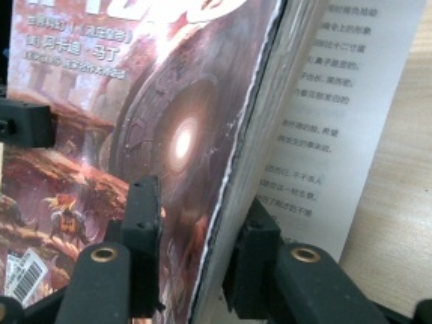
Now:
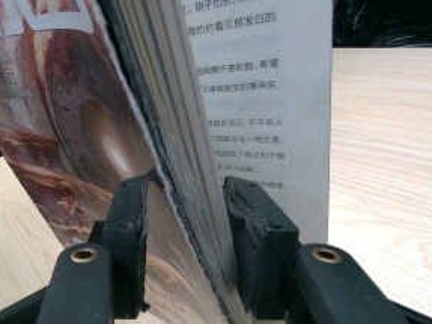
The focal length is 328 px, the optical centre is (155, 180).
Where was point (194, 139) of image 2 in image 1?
moved
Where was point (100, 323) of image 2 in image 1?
on the gripper
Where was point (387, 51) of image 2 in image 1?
out of view
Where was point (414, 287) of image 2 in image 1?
out of view
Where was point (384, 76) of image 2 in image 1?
out of view
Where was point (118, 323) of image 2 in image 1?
hidden
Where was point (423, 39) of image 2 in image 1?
out of view
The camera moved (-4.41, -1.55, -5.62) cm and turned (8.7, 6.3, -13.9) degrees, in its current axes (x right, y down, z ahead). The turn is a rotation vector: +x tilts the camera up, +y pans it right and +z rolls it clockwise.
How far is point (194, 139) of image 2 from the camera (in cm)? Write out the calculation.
In image 1: it moved, so can't triangulate
Estimated depth ~ 7.3 cm
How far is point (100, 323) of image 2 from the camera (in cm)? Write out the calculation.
In image 1: it moves with the camera, so can't triangulate
Estimated depth ~ 5.2 cm
